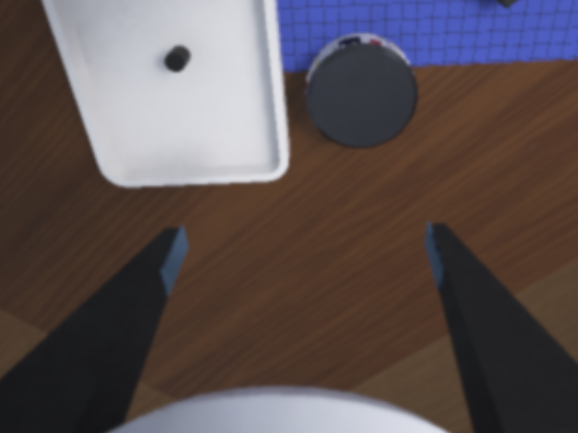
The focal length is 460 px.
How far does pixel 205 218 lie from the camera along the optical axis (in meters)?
0.454

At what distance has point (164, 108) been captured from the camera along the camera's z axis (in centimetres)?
38.4

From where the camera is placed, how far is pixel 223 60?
1.166 ft

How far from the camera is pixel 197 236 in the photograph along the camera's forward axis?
0.468 m

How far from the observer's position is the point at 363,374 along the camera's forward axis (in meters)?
0.589

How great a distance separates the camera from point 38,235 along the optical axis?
1.562ft

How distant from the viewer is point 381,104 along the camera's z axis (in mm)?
336

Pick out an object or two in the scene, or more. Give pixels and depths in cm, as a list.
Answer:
- cap (177,58): 33.8 cm
- tray (158,10): 33.6 cm
- can (361,91): 33.1 cm
